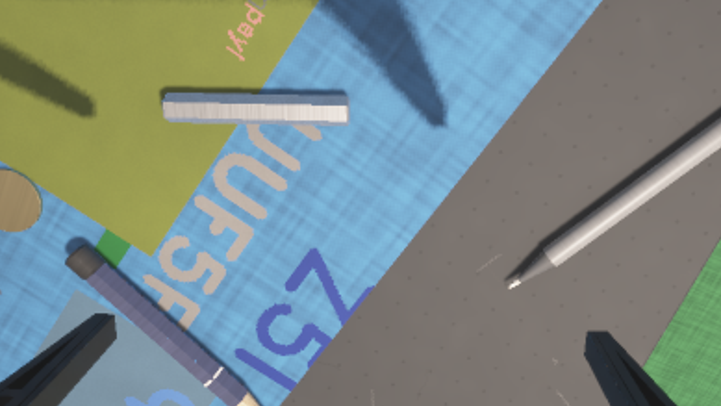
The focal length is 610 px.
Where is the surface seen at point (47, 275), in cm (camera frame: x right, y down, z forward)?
(-11.6, 2.6, 23.0)

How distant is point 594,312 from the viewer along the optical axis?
219 millimetres

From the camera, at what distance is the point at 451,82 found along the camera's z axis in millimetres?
194

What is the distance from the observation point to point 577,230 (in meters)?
0.203

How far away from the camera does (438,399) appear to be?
9.29 inches

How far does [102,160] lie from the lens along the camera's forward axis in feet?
0.698

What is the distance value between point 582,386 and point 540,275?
0.162ft

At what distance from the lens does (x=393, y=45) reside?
192 mm

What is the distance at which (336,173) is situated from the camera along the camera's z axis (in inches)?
8.16

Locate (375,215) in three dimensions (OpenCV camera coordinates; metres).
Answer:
(0.005, 0.004, 0.211)

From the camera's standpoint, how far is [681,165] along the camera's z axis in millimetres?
191
